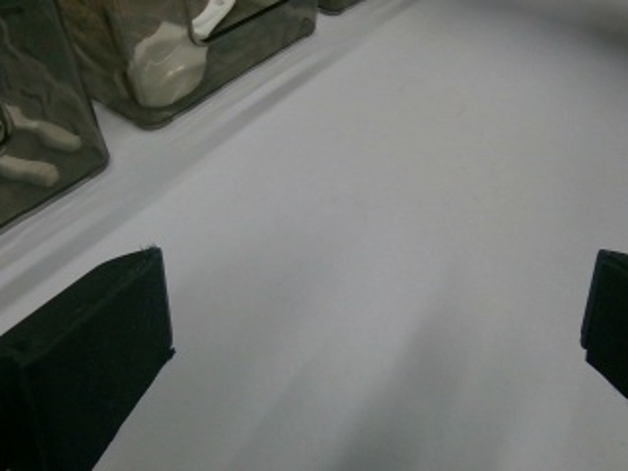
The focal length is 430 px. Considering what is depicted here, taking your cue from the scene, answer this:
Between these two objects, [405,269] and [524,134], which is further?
[524,134]

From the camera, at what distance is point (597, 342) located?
7.9 centimetres

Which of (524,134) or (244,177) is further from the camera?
(524,134)

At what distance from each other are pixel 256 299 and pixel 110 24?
0.412ft

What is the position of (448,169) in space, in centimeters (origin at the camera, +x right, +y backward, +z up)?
(6.9, -21.5, 3.4)

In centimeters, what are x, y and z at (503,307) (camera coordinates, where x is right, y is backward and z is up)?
(7.5, -16.4, -2.8)

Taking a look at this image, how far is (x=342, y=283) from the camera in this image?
0.167m

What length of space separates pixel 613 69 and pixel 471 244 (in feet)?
0.748

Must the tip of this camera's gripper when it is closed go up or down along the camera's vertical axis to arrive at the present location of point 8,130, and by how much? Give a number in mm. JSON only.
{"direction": "up", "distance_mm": 43}

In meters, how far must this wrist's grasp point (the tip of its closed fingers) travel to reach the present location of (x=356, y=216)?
0.080

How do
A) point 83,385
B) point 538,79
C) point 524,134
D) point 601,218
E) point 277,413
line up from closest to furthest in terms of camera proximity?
point 83,385, point 277,413, point 601,218, point 524,134, point 538,79

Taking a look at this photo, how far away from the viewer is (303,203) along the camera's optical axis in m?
0.193

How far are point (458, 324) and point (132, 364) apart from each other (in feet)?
0.395

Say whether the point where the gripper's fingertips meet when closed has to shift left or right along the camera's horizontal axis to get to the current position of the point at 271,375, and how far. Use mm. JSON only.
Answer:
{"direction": "left", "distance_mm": 30}

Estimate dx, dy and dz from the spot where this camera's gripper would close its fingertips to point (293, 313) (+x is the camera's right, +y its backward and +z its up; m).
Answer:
(-0.024, -0.046, -0.022)

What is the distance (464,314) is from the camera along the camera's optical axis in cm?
16.1

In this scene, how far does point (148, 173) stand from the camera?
7.80 inches

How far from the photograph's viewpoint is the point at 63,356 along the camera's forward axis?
5.9 cm

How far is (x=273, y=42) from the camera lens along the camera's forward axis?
0.848 ft

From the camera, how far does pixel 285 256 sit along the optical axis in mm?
174

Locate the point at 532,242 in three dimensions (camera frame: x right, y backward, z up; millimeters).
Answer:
(99, -188, -3)

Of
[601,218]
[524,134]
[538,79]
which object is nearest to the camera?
[601,218]

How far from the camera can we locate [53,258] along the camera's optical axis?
16.6cm

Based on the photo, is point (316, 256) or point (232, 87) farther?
point (232, 87)

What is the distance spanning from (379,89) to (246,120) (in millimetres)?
86

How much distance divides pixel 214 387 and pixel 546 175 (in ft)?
0.629

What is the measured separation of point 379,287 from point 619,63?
0.289 metres
